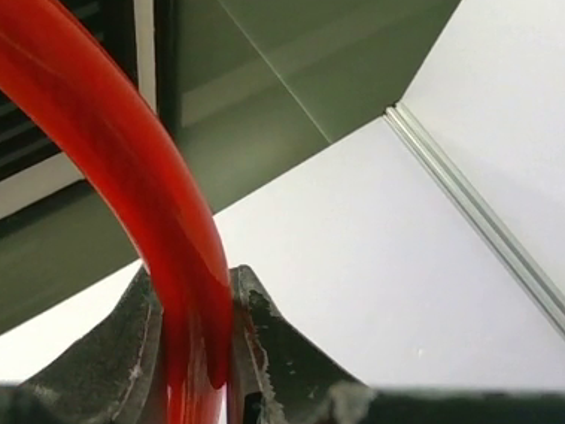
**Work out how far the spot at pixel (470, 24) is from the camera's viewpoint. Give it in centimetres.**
89.2

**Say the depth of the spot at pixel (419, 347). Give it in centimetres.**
99.0

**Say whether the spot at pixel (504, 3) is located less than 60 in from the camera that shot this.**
yes

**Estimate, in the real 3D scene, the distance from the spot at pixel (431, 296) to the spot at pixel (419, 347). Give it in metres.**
0.083

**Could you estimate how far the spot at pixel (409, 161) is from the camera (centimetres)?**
111.3

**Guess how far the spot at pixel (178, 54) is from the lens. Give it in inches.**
83.8

